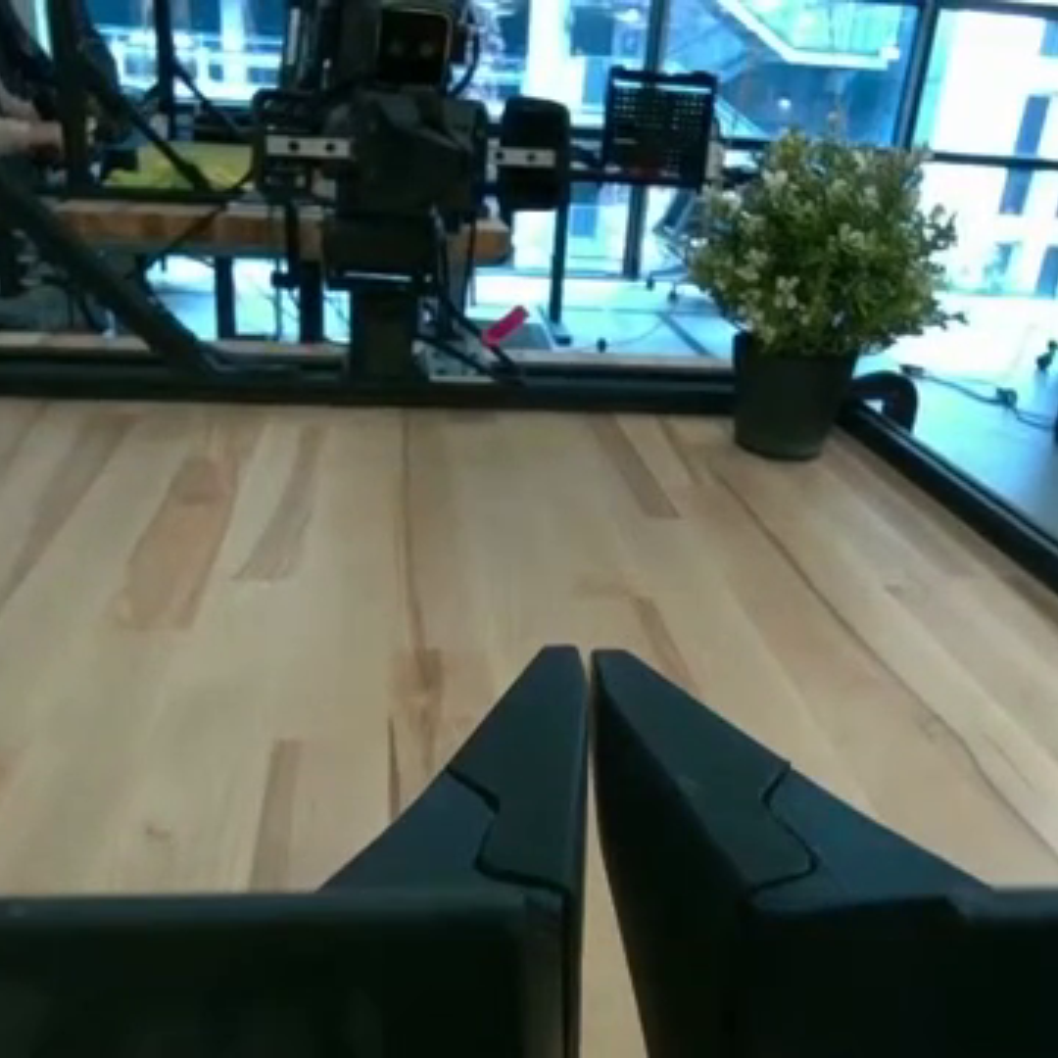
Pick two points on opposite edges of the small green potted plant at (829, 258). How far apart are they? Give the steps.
Actual span: about 16.9 cm
Edge pixels: (736, 356), (920, 163)
Span in the image = sqrt((920 - 736)^2 + (356 - 163)^2) = 267 px
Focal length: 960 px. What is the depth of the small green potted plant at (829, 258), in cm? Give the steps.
Depth = focal length * actual span / span in the image = 960 * 16.9 / 267 = 60.8 cm
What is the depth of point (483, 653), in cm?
43.8
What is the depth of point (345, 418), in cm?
71.8
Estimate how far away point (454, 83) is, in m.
0.57
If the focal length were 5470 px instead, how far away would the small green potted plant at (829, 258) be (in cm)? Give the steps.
Depth = focal length * actual span / span in the image = 5470 * 16.9 / 267 = 346.2 cm
